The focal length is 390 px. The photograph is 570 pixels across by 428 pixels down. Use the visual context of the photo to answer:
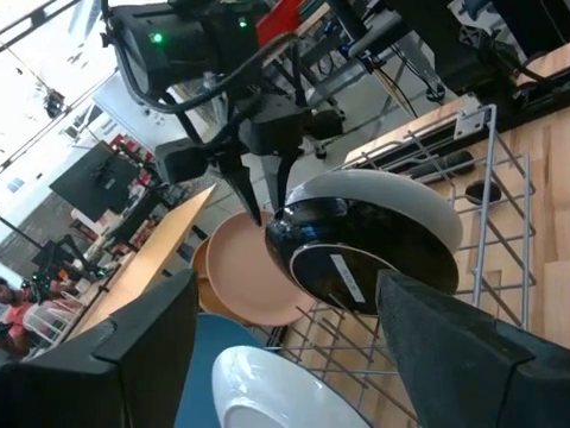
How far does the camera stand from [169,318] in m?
0.077

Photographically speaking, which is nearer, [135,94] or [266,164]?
[135,94]

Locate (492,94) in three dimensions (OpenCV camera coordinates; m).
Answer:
(0.323, -0.187, 0.629)

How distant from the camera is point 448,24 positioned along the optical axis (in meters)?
0.558

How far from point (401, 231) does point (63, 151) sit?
5.010 m

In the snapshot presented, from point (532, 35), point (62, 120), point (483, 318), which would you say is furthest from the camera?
point (62, 120)

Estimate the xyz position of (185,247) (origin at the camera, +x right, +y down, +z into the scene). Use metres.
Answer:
(-0.622, 0.211, 2.359)

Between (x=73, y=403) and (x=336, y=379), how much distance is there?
0.547m

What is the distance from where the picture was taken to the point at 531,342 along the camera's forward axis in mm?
68

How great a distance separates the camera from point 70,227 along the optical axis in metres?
3.379

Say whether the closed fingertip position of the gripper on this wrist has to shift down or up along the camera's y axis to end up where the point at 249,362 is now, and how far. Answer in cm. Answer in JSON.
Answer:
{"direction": "down", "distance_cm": 9.6}

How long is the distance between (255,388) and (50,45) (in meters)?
5.293

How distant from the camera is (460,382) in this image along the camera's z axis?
0.073m

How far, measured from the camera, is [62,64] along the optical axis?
14.692 feet

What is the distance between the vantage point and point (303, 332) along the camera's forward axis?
2.161 ft

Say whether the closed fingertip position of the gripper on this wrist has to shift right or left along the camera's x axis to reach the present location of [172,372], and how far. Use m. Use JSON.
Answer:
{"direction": "left", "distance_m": 0.025}

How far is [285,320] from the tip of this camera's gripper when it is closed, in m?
0.489

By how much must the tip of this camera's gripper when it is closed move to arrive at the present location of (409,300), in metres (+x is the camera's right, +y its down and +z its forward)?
(0.027, -0.001, -0.020)

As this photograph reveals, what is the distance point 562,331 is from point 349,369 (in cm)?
25.2

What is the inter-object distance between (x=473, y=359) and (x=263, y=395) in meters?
0.249

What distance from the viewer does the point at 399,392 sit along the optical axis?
0.462 m

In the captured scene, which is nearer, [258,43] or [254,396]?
[254,396]

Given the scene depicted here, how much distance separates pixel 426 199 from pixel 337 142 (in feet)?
10.515

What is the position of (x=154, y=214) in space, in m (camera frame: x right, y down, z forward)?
(-1.078, 0.005, 3.103)

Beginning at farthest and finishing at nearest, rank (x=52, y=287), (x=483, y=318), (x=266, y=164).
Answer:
(x=52, y=287), (x=266, y=164), (x=483, y=318)

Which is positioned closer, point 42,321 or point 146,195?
point 42,321

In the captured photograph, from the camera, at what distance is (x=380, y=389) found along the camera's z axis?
0.480 meters
